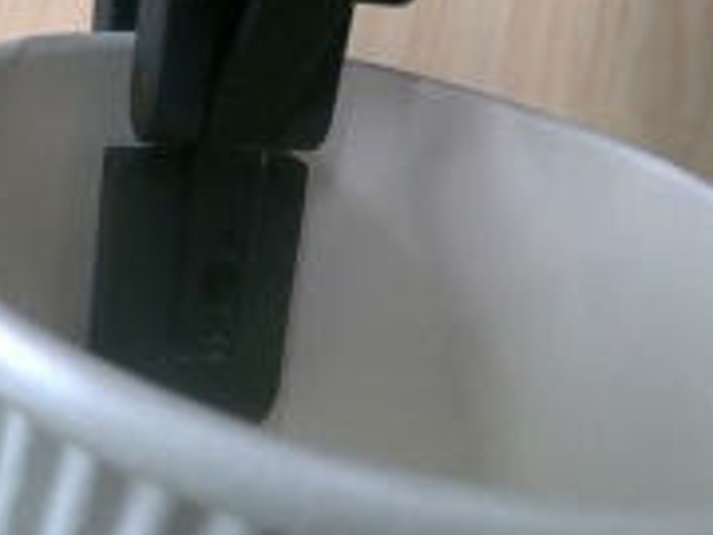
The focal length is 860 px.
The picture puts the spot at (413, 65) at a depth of 9 in.
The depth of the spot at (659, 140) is 7 in.
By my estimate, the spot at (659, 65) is 8 in from the camera.
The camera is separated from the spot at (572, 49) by 8 in.
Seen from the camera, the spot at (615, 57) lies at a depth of 8 in.
